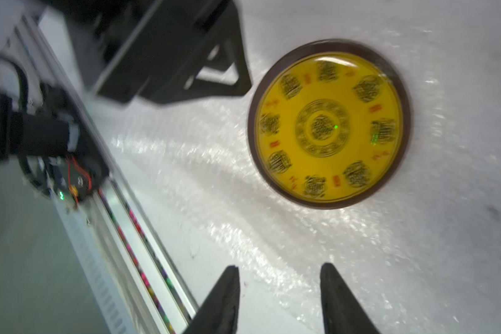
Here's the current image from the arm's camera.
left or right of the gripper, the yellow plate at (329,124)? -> right
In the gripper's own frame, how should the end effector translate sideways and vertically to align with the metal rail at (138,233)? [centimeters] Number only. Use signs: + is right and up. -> [-19.7, -12.8]
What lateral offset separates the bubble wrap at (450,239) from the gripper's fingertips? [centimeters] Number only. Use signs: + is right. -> +14.4
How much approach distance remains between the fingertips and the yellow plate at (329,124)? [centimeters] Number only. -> 14.5
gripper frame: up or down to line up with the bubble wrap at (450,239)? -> down
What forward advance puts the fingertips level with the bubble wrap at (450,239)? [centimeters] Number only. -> 6.8
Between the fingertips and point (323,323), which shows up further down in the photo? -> point (323,323)
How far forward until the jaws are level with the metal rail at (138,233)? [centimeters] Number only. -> 15.4
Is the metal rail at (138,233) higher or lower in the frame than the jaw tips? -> higher
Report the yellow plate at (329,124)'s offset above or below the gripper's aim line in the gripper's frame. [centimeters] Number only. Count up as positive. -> +2.3
